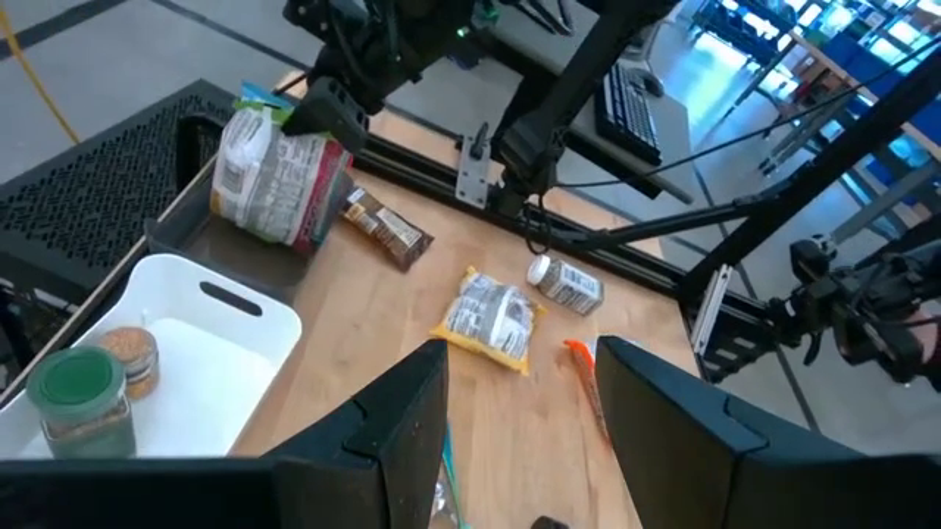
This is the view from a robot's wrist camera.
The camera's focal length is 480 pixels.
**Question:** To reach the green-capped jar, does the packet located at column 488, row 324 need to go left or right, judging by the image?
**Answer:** Left

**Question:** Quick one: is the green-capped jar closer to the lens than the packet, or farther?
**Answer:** Closer

